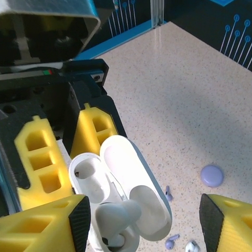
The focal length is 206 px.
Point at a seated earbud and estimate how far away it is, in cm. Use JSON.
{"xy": [117, 218], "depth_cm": 9.6}
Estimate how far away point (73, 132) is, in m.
0.146
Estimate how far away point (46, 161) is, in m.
0.114
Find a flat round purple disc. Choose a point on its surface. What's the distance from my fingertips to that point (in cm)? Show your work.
Where the fingertips would meet: at (145, 204), depth ~ 9.3 cm
Flat round purple disc: at (212, 175), depth ~ 44.6 cm
Forward = object depth - fingertip depth = 44.6 - 9.3 = 35.3 cm
Right of the fingertips ~ 15.2 cm
Down from the fingertips ~ 6.9 cm
Total distance = sqrt(forward**2 + right**2 + down**2) = sqrt(35.3**2 + 15.2**2 + 6.9**2) = 39.0 cm
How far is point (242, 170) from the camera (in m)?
0.466
